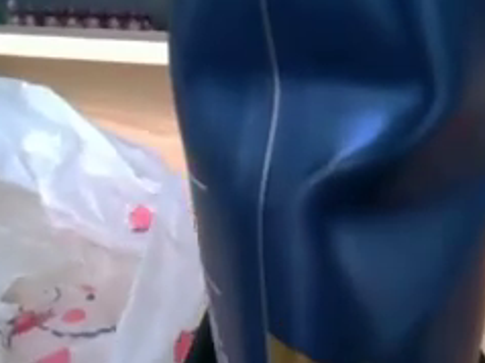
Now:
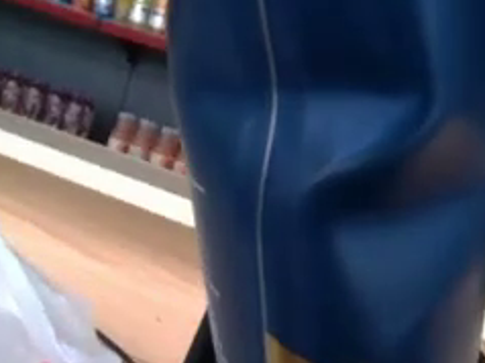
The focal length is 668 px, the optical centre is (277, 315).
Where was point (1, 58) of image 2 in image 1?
out of view
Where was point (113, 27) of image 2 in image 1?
out of view
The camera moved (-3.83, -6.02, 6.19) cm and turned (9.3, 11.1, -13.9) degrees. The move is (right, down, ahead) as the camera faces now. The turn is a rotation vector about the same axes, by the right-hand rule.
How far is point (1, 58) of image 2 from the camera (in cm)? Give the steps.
In image 1: out of view, so can't triangulate
Depth ≈ 203.2 cm
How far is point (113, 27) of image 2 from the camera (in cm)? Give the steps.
In image 1: out of view, so can't triangulate
Depth ≈ 182.7 cm
